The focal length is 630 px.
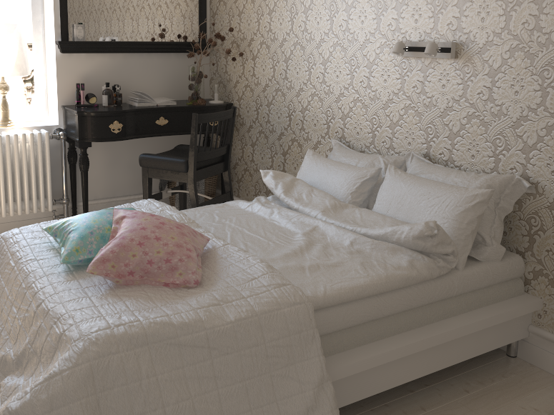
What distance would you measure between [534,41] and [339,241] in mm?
1071

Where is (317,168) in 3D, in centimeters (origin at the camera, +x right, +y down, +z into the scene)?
(20, -19, 313)

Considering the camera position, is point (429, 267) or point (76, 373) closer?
point (76, 373)

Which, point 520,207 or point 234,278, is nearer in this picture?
point 234,278

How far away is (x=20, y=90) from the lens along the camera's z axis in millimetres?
4120

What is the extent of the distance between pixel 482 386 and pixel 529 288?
44cm

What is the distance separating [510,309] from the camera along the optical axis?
97.0 inches

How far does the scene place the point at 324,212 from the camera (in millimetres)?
2740

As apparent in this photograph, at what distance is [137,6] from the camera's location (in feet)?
13.7

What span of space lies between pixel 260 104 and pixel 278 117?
219 millimetres

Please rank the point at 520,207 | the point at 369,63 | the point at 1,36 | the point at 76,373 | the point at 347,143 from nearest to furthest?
the point at 76,373, the point at 520,207, the point at 369,63, the point at 347,143, the point at 1,36

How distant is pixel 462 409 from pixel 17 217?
2.99m

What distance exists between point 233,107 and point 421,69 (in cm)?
132

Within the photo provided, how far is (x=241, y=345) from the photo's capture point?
1806 mm

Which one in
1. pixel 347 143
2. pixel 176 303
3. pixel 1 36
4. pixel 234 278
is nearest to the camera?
pixel 176 303

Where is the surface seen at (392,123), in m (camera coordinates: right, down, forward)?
(0.57, -0.42, 3.10)

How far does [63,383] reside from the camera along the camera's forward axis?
1569mm

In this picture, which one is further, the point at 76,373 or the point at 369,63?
the point at 369,63

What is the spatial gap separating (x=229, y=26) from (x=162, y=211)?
1845mm

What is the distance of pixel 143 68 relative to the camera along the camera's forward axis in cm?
430

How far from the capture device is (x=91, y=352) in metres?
1.63

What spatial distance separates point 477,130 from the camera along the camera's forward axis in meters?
2.69

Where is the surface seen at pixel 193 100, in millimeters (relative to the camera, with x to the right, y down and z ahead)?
(-578, -740, 4293)
